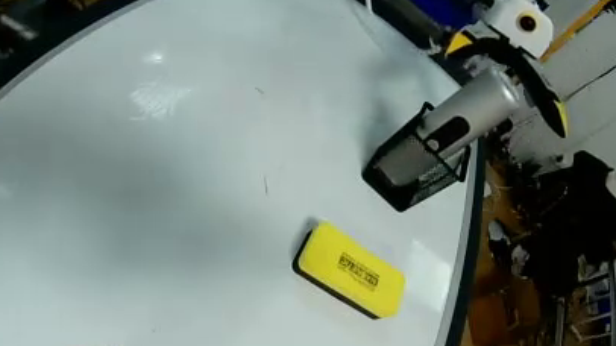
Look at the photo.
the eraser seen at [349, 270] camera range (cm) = 29
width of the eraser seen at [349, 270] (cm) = 5
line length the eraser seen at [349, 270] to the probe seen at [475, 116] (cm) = 19
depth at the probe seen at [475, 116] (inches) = 10
